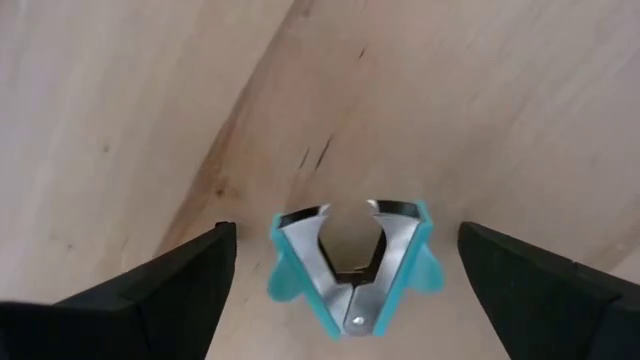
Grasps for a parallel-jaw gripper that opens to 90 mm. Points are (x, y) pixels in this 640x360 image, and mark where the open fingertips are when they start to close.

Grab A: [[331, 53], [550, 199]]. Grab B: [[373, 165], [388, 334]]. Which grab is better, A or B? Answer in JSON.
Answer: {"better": "B", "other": "misses"}

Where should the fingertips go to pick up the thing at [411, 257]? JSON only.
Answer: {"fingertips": [[247, 275], [465, 245]]}

